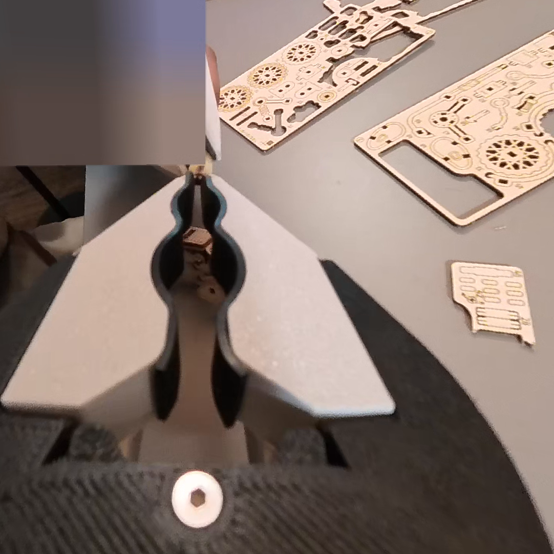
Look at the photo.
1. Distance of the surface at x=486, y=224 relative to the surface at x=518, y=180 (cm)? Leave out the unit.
3.3
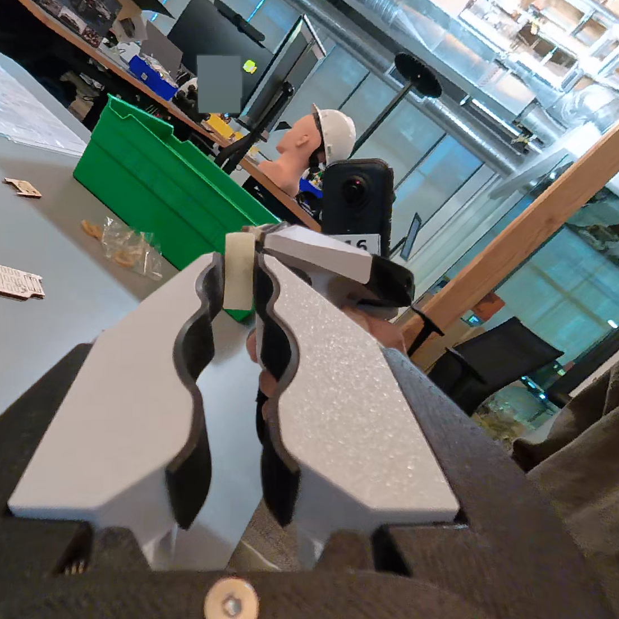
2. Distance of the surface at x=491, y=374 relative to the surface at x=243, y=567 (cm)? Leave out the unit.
214.8
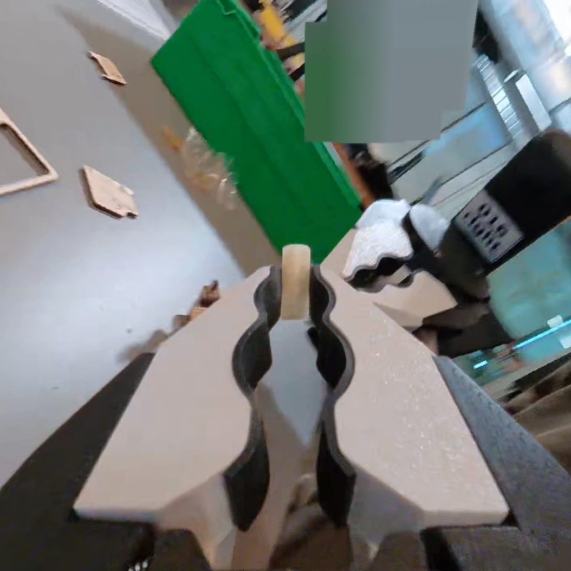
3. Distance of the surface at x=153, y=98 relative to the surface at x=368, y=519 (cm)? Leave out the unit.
43.4
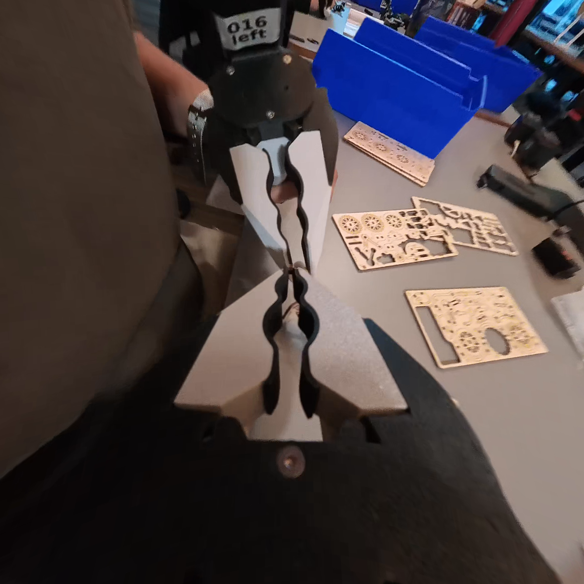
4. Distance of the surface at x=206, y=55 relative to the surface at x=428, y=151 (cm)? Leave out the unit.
91.1
